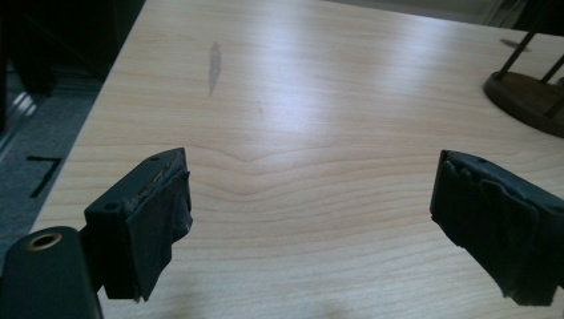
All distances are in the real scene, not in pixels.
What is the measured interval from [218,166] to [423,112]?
186 mm

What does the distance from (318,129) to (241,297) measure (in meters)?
0.124

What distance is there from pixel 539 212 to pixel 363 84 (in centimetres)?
21.9

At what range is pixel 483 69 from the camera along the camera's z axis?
35.4 cm

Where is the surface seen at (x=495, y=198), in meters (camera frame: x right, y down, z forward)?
(0.055, 0.010, 0.073)

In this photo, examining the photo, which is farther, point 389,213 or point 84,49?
point 84,49

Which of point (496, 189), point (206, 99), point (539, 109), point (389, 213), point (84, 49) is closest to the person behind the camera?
point (496, 189)

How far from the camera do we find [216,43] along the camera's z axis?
10.73 inches

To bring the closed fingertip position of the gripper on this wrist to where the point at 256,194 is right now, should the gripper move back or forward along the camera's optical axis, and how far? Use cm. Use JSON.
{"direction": "forward", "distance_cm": 3.9}

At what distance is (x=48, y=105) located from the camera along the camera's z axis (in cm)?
113.8

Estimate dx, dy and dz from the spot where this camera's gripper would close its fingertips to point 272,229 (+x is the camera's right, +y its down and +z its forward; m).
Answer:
(-0.014, 0.026, 0.025)

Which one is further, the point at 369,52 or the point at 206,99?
the point at 369,52

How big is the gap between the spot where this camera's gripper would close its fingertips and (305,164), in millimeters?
62

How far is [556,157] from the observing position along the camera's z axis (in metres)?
0.235

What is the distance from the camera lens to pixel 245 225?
13.8cm

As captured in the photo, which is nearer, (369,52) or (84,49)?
(369,52)

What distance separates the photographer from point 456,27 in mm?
487

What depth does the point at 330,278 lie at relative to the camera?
0.126 metres

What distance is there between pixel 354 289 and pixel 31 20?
1275mm

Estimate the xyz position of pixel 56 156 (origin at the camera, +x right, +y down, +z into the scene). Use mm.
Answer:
(-771, -12, 978)

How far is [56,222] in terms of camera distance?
12.2 cm

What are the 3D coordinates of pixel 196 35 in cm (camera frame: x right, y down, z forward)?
(-8.3, -12.0, 27.7)

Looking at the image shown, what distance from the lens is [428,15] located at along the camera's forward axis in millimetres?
1602

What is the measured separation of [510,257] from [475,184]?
0.064ft

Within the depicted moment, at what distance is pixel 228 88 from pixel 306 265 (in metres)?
0.146

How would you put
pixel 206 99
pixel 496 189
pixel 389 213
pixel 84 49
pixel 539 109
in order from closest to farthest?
pixel 496 189
pixel 389 213
pixel 206 99
pixel 539 109
pixel 84 49

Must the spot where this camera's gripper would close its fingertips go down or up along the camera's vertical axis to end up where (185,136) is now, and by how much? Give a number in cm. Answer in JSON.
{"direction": "up", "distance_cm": 2.2}
